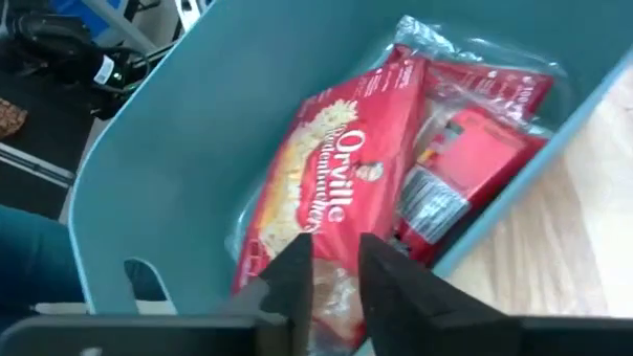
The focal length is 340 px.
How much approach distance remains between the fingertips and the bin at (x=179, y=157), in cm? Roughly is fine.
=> 13 centimeters.
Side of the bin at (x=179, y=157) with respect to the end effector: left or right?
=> Pretty sure it's left.
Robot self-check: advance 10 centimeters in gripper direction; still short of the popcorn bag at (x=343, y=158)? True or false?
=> False
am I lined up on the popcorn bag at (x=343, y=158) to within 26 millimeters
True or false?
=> True
